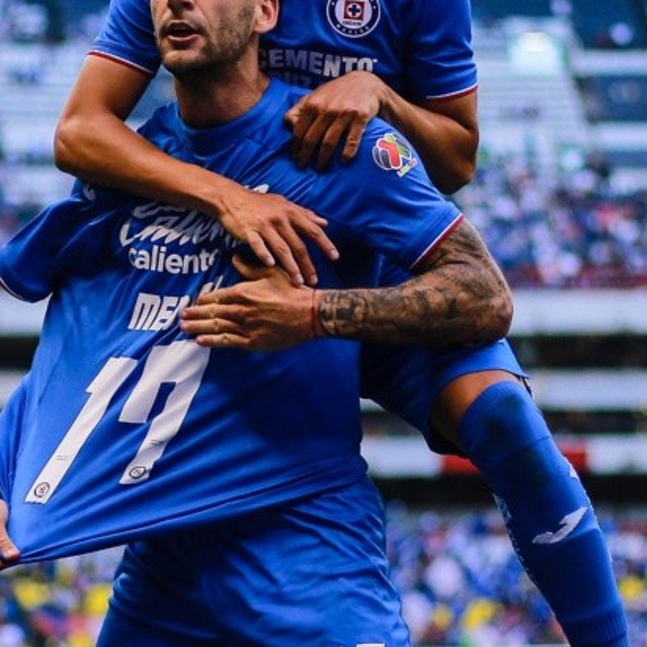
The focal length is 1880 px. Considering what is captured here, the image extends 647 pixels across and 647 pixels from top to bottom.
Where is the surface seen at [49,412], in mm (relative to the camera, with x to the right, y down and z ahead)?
(-610, 198, 4174)

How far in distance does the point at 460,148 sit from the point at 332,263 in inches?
23.8

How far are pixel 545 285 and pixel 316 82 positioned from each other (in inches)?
1167

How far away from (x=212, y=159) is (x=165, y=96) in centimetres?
3261

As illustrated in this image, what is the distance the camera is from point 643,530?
109 ft

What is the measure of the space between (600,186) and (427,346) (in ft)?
106

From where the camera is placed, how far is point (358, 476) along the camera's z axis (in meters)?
4.19

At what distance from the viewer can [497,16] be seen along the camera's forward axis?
128 feet

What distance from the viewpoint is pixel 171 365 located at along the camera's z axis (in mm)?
4067

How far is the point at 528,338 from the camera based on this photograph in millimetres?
34409

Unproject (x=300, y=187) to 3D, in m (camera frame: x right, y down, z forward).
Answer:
(-0.05, -0.30, 4.11)

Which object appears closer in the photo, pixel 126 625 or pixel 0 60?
pixel 126 625

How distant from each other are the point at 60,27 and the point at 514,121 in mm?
9399

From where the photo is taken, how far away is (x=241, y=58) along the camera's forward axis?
4128 mm

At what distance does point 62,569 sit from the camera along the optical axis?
30.0 m

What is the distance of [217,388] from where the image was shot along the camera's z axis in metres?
4.06

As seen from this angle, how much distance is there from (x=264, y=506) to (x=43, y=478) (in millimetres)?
491

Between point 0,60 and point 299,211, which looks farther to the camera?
point 0,60

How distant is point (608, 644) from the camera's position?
4302 mm

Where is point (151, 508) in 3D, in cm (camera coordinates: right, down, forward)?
(-37, 39, 401)
